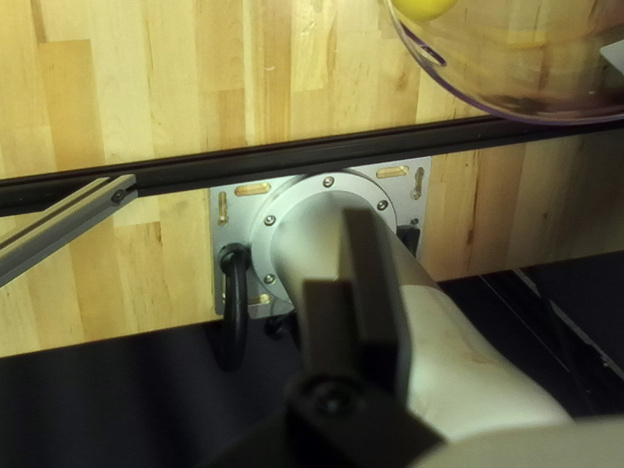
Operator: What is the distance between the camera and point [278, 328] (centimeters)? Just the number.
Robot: 79.1
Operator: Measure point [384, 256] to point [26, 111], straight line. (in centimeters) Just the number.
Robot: 48.1
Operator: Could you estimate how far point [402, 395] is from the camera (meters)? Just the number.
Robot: 0.115
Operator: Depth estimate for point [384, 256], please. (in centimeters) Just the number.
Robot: 12.6
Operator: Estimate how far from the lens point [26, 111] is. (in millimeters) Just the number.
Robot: 550
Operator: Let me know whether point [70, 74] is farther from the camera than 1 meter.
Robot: Nope
